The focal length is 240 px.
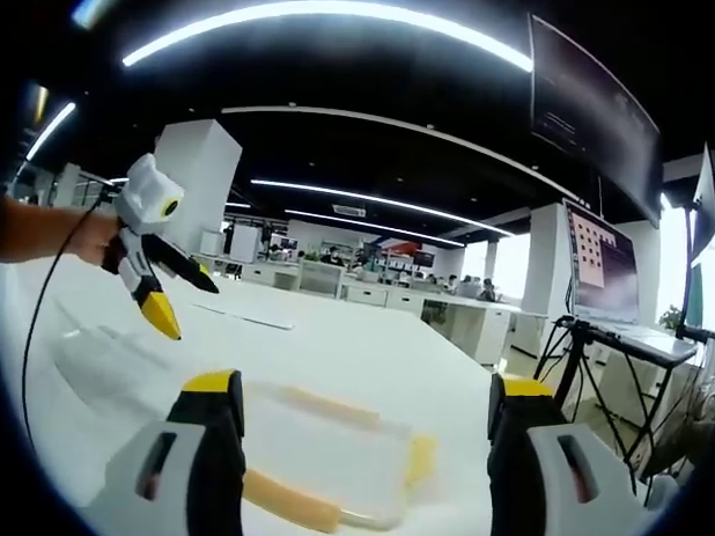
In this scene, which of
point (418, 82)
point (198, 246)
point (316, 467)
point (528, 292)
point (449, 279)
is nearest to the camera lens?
point (316, 467)

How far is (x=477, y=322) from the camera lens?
8.871 feet

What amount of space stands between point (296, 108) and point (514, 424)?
3198 mm

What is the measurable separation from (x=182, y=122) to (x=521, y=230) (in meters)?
6.696

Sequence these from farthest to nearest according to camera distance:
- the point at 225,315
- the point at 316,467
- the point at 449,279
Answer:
the point at 449,279, the point at 225,315, the point at 316,467

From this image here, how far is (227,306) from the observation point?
63.5cm

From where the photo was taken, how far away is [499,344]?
2.601 metres

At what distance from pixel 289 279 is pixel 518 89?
3145mm

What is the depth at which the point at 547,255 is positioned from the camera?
3.147 metres

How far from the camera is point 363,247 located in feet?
16.116

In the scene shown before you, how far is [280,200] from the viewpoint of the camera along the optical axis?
16.548 ft

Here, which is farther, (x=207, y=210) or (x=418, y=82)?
(x=207, y=210)

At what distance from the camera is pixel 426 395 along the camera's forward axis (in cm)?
32.9

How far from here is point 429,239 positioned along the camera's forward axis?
16.423 feet

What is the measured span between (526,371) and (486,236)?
3.258 metres

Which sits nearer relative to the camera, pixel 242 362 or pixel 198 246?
pixel 242 362

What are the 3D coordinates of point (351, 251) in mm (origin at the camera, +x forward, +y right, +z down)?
(4942, -128, -327)

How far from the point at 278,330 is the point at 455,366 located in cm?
40.9

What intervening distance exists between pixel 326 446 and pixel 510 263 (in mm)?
5540

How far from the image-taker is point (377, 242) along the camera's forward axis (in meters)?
4.976

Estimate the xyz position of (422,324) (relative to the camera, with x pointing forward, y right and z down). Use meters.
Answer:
(0.926, 0.258, 0.224)

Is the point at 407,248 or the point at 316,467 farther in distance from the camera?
the point at 407,248

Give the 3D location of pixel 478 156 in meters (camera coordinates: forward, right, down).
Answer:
(2.857, 1.668, -1.560)
